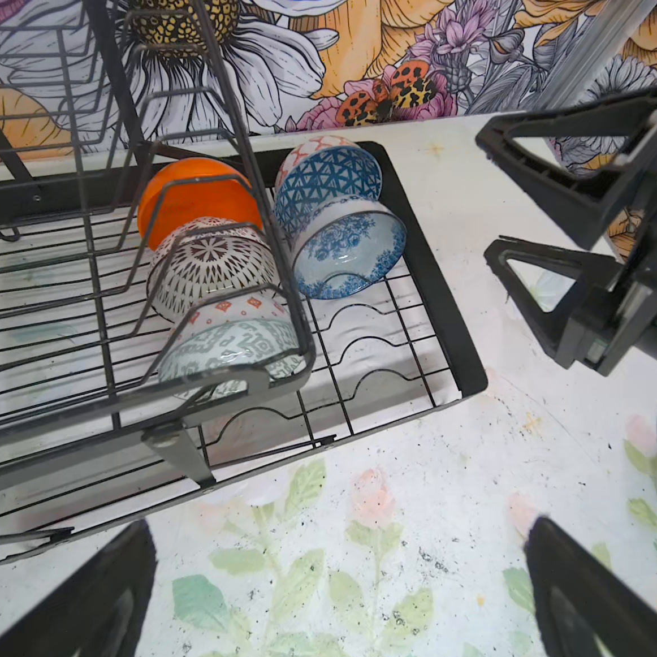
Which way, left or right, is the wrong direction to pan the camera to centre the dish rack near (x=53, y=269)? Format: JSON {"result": "right"}
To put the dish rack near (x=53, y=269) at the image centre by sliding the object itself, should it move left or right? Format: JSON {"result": "right"}
